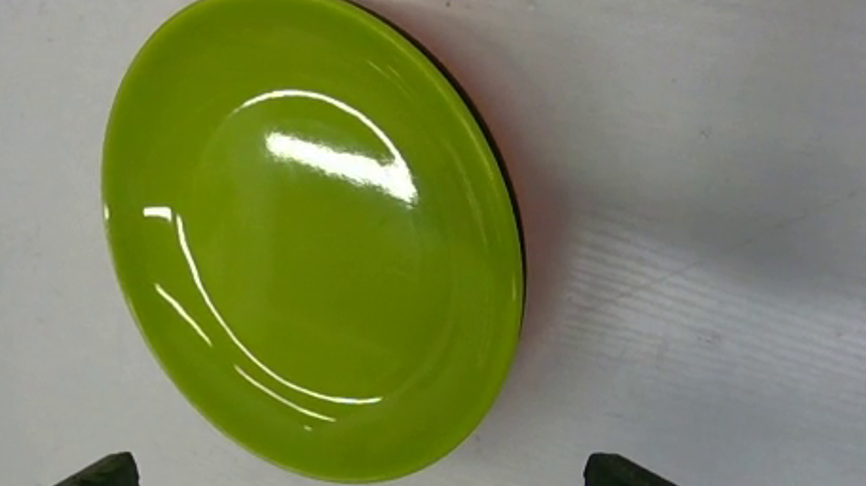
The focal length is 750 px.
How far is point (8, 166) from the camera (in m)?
0.30
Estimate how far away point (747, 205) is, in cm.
18.5
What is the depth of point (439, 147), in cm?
20.1
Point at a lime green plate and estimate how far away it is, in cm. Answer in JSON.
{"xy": [310, 228], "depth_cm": 23.9}
